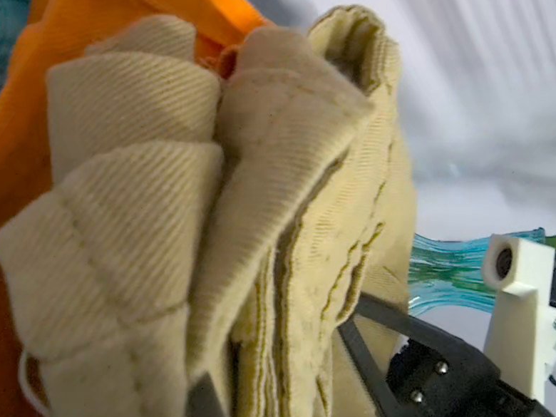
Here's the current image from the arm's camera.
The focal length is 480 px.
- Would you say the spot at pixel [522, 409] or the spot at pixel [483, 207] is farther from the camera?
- The spot at pixel [483, 207].
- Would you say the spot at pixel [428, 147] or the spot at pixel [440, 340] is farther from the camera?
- The spot at pixel [428, 147].
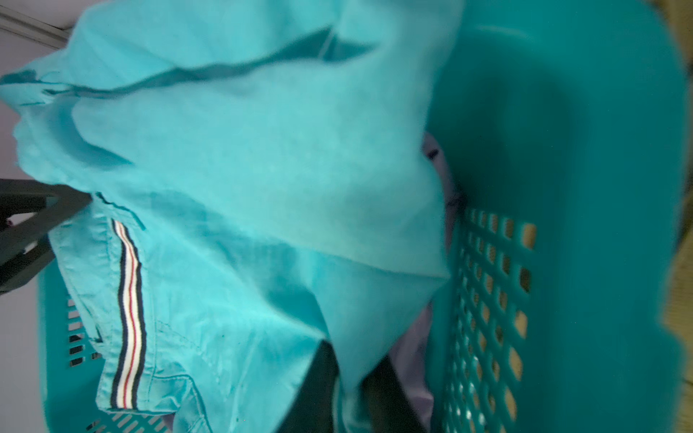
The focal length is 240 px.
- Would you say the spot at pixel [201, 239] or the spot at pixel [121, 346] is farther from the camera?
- The spot at pixel [121, 346].
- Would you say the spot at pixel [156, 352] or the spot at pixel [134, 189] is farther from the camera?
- The spot at pixel [156, 352].
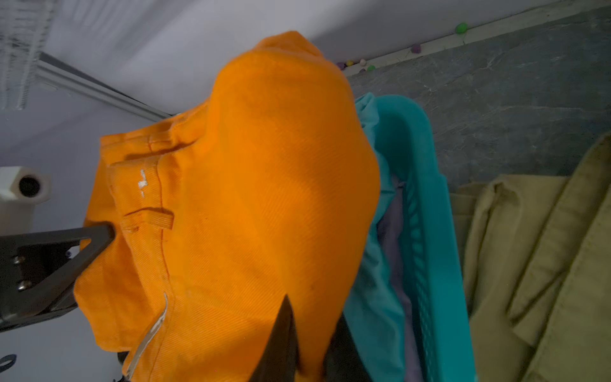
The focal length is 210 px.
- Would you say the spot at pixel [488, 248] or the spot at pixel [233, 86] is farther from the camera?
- The spot at pixel [488, 248].
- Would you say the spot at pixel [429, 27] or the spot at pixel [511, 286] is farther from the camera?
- The spot at pixel [429, 27].
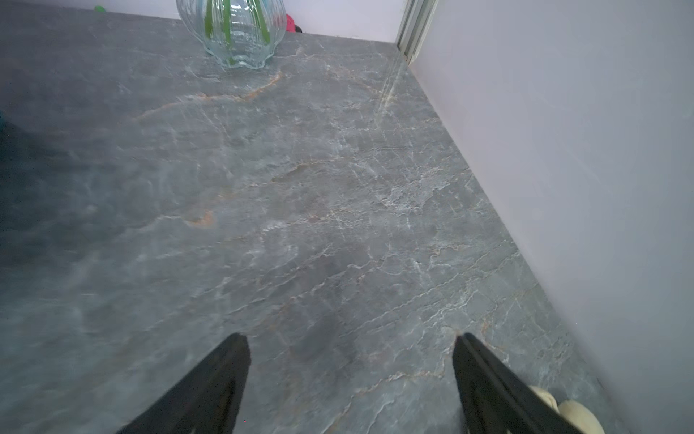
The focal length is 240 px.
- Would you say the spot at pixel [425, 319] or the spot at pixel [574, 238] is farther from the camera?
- The spot at pixel [574, 238].
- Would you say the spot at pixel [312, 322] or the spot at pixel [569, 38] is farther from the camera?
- The spot at pixel [569, 38].
